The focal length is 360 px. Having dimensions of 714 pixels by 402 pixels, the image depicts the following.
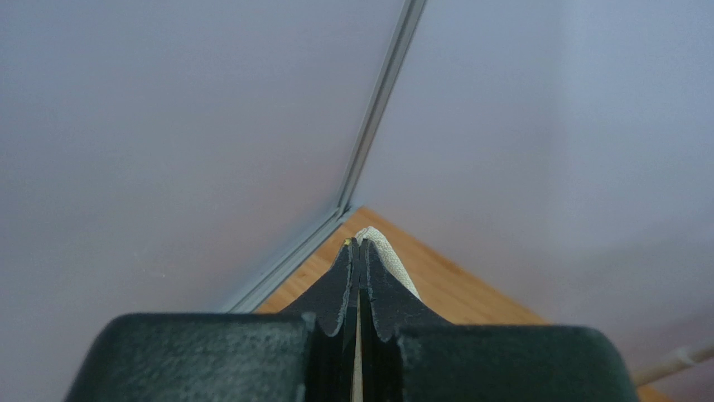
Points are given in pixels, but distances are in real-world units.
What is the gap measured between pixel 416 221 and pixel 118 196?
2.095ft

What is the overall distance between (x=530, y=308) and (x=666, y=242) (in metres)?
0.301

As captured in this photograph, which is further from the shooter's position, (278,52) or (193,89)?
(278,52)

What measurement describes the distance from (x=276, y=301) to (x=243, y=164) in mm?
288

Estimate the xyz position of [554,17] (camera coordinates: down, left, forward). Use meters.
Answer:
(-0.280, -0.289, 0.537)

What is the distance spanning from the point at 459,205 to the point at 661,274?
0.377 meters

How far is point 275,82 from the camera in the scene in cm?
44.4

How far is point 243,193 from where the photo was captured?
0.511 metres

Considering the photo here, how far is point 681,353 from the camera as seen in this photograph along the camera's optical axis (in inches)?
19.61

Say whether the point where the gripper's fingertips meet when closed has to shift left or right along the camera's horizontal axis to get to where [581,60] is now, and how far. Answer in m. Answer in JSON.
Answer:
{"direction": "right", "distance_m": 0.336}

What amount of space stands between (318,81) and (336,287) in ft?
1.577

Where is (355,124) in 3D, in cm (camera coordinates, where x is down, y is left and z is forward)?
(-16.4, 1.4, 73.8)

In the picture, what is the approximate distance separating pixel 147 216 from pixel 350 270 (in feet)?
1.144

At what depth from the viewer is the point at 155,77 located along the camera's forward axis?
0.301 metres

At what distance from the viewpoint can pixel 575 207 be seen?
66.2 cm

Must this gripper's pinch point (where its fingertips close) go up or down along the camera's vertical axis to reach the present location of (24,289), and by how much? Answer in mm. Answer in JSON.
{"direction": "down", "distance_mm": 52}

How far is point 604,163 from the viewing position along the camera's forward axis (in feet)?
1.977

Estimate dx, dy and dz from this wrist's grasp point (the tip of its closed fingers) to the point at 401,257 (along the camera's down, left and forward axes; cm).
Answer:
(10.1, -9.0, 67.2)

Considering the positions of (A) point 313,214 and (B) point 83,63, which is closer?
(B) point 83,63

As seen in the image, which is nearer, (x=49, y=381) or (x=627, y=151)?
(x=49, y=381)

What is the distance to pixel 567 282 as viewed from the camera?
2.442ft

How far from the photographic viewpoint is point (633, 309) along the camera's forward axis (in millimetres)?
703

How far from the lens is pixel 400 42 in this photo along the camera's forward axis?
25.78 inches

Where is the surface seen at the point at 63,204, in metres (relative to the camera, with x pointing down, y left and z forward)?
(0.000, 0.242, 0.290)

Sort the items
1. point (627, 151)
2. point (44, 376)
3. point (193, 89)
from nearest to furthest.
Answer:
1. point (193, 89)
2. point (44, 376)
3. point (627, 151)

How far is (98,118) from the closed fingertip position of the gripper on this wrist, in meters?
0.255

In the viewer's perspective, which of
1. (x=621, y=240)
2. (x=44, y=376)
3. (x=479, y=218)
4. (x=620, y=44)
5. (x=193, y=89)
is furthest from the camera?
(x=479, y=218)
